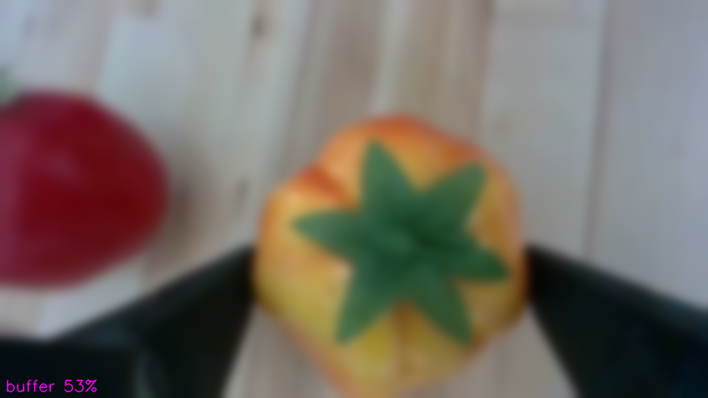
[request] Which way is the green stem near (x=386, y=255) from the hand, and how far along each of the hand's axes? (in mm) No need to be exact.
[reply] 4 mm to the left, 20 mm up, 30 mm back
